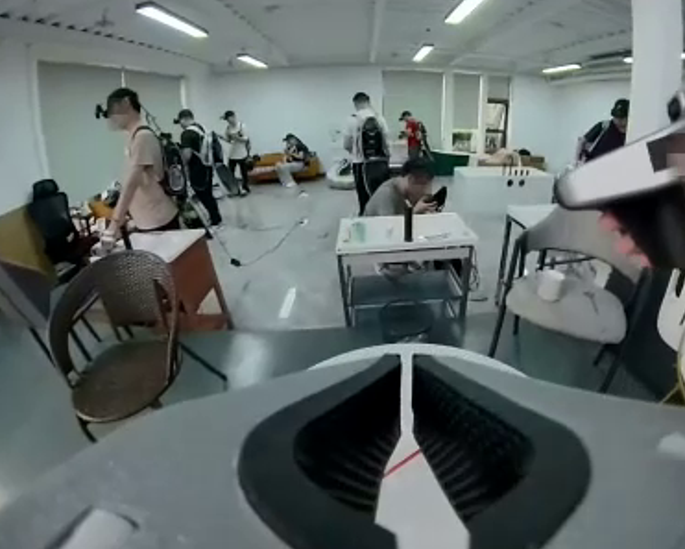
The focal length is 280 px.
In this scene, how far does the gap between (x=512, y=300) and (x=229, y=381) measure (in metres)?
1.28

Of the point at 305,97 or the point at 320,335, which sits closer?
the point at 320,335

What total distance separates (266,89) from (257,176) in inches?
74.32

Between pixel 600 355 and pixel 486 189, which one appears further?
pixel 486 189

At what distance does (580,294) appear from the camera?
813 mm

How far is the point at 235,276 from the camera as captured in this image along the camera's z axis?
2800 mm

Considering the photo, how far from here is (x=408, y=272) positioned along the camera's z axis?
1731mm

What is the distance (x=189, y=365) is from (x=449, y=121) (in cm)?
542.4

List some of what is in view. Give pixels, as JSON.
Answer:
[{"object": "red stick", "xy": [407, 459]}]

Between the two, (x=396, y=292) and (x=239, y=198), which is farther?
(x=239, y=198)

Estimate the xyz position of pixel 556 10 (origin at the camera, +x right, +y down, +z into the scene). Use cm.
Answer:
(216.7, -281.0, 155.0)

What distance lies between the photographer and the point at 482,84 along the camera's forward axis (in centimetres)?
398.8

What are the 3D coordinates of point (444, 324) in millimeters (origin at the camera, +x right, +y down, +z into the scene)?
(549, 292, 1488)

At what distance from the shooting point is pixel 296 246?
3286 mm

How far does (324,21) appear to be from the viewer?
10.119ft

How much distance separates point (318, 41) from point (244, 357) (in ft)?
16.54

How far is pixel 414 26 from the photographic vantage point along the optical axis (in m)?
3.09

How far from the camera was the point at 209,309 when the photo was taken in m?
2.20
